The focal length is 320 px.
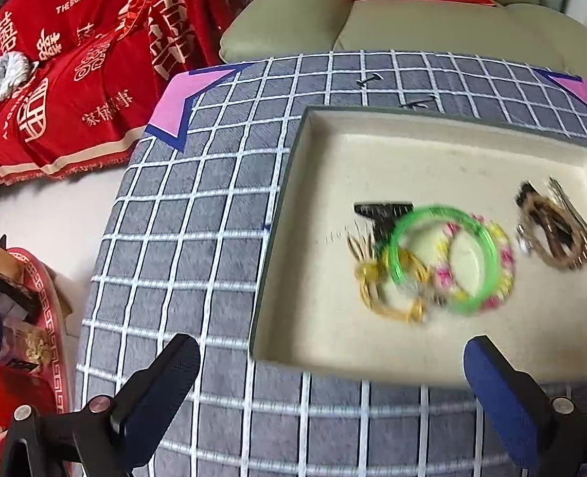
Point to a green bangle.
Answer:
(399, 223)

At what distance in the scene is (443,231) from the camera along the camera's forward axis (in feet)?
0.624

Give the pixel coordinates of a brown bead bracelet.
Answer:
(554,253)

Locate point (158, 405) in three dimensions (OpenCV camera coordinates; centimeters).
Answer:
(-4.0, 4.7, 7.7)

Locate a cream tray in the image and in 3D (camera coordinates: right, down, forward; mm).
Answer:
(327, 342), at (19, 60, 175)

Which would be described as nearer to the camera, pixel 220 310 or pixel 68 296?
pixel 220 310

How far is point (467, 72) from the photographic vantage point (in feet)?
0.876

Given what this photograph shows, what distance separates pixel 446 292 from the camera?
0.566ft

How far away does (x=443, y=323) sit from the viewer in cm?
16.5

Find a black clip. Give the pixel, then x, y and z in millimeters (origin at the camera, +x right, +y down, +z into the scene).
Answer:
[379, 208], at (57, -20, 205)

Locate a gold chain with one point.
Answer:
(374, 290)

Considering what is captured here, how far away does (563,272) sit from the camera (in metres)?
0.157

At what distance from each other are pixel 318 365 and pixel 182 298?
104mm

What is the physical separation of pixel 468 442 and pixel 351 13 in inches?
30.34

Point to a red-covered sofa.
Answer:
(86,48)

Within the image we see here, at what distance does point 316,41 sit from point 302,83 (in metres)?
0.289

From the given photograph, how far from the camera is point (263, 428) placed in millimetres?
161

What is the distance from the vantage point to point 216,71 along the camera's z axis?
0.343 metres

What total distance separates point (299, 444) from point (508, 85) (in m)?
0.372

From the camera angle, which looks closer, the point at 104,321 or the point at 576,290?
the point at 576,290

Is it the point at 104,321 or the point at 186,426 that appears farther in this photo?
the point at 104,321

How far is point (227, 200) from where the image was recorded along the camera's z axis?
0.788 ft

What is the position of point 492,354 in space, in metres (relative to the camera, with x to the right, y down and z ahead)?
(0.062, 0.037, 0.081)
